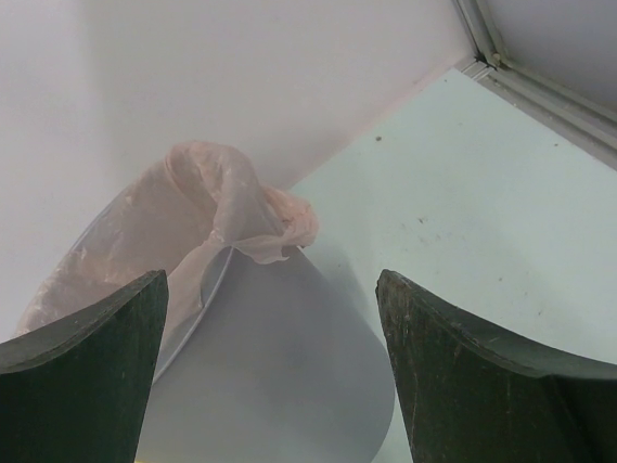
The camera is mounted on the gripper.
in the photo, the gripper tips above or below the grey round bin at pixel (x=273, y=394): above
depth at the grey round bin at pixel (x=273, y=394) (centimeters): 28.4
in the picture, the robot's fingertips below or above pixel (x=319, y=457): above
